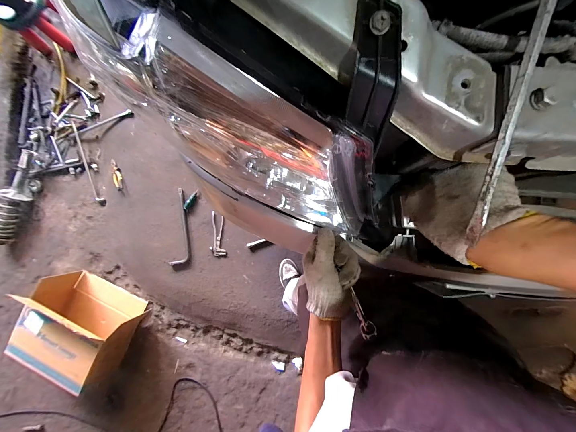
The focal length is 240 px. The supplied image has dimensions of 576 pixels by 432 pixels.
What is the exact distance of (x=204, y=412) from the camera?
1.38 metres

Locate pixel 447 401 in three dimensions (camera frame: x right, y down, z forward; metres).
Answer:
(0.128, 0.148, 0.194)

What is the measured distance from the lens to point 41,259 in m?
1.41

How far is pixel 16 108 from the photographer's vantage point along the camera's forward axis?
1.41 metres

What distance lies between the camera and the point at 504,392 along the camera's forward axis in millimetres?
216

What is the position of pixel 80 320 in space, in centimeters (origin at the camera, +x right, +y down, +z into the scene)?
(-142.6, 71.9, 166.9)

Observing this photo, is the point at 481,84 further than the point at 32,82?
No

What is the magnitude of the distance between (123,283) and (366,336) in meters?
1.61

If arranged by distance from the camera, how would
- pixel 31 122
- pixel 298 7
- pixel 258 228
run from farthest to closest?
pixel 31 122
pixel 258 228
pixel 298 7

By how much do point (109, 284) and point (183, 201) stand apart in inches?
27.27

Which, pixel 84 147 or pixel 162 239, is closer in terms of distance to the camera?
pixel 162 239

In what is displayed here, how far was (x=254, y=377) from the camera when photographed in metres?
1.38

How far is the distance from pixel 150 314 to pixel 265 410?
872 millimetres

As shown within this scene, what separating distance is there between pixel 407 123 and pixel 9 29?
86.82 inches

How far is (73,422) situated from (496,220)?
7.150 ft

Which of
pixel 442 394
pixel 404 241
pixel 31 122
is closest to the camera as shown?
pixel 442 394

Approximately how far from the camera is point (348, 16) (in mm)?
164

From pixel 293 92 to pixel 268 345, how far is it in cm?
145.6

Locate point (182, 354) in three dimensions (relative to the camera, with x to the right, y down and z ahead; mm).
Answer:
(-619, 815, 1430)

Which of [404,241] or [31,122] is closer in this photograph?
[404,241]

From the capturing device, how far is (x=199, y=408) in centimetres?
138.8

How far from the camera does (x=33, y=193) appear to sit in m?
1.52

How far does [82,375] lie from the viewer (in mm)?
1162
